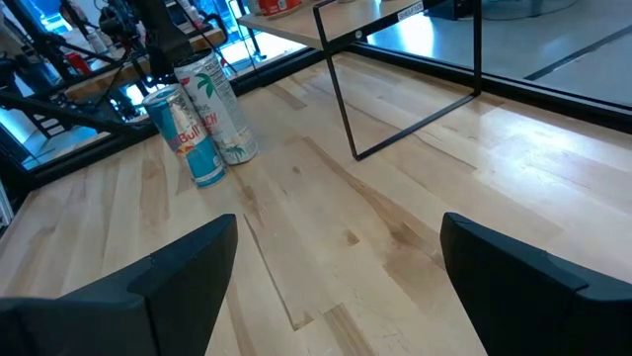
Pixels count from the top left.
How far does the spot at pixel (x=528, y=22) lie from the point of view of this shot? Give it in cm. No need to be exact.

219 cm.

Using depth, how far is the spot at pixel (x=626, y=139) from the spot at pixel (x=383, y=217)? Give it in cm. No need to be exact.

24 cm.

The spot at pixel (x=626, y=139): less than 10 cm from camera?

No.

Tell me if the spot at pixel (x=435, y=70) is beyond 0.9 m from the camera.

No.

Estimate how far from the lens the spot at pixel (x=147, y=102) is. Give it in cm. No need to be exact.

39 cm.

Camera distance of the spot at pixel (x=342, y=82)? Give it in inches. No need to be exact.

24 in.

